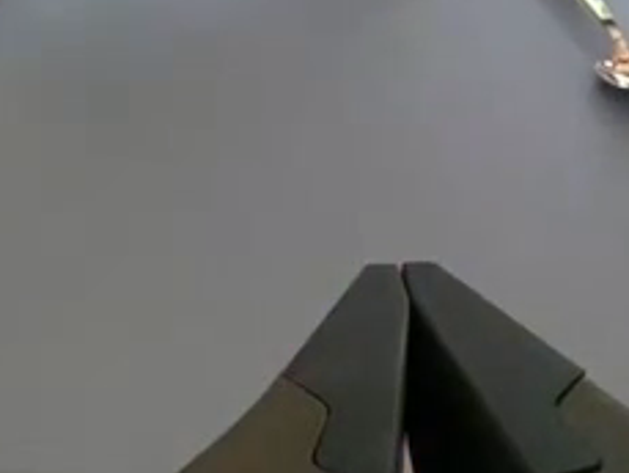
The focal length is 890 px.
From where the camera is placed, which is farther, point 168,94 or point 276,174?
point 168,94

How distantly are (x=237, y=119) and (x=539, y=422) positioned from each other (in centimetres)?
34.8

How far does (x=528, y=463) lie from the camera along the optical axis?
6.3 centimetres

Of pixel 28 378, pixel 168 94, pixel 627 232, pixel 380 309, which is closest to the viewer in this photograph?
pixel 380 309

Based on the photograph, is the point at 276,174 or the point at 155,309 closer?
the point at 155,309

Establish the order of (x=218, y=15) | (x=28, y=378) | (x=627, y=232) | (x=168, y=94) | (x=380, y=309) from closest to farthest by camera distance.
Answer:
(x=380, y=309) < (x=28, y=378) < (x=627, y=232) < (x=168, y=94) < (x=218, y=15)

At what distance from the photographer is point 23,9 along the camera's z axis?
49.9 centimetres

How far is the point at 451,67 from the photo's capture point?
434 mm

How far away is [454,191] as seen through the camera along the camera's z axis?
36.2 centimetres

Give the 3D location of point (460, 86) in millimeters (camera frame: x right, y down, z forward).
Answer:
(70, -72, 420)

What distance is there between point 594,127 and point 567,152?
0.023 meters

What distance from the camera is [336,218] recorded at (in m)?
0.350

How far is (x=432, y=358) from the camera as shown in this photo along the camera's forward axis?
0.084 m

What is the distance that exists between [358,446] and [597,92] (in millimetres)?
383

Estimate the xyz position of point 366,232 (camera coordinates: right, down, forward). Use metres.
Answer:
(0.020, -0.002, 0.344)

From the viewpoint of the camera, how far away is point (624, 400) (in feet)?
0.919

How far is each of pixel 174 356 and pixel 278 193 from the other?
0.092m

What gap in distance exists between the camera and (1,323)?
12.28 inches

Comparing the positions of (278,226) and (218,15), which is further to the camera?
(218,15)

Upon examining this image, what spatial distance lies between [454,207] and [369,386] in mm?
286

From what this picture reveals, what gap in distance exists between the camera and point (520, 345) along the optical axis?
8.2cm

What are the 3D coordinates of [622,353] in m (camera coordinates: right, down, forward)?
(0.100, 0.037, 0.295)

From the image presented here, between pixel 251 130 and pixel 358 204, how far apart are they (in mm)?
72
